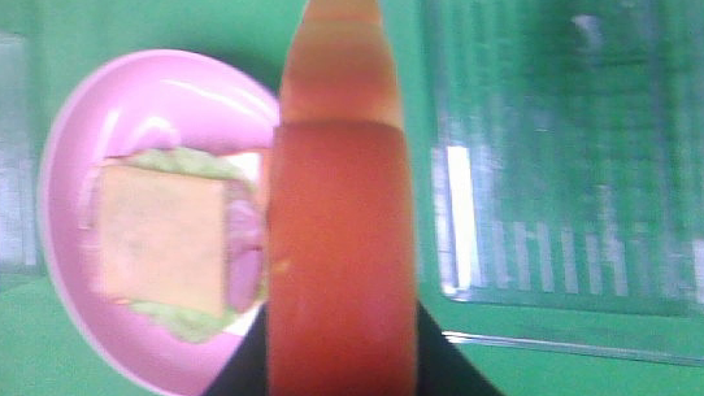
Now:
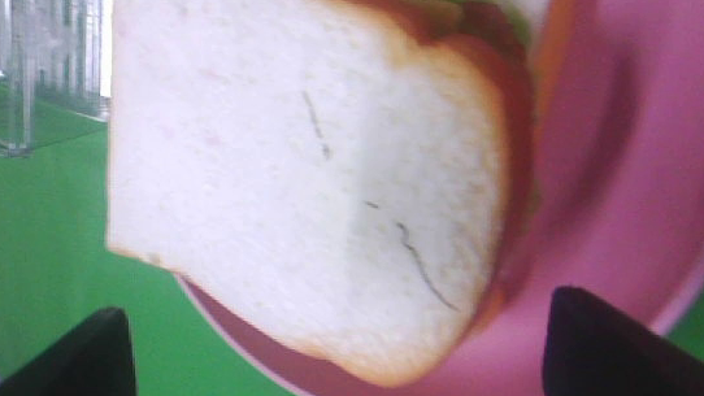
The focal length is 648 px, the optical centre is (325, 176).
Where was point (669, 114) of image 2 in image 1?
hidden
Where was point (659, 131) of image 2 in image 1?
hidden
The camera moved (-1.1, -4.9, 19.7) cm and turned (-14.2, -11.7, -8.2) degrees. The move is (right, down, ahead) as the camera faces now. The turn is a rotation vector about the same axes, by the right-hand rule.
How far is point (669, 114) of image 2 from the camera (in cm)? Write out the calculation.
In image 1: hidden, so can't triangulate
Estimated depth ≈ 15.6 cm
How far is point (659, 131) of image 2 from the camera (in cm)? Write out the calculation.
In image 1: hidden, so can't triangulate
Estimated depth ≈ 15.9 cm
